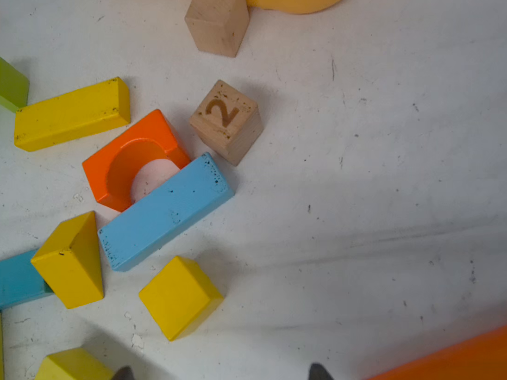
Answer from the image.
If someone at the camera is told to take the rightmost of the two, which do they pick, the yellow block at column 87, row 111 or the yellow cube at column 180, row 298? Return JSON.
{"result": "the yellow cube"}
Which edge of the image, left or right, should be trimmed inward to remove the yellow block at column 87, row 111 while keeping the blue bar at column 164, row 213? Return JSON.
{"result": "left"}
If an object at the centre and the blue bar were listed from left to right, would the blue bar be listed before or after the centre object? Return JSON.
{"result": "before"}
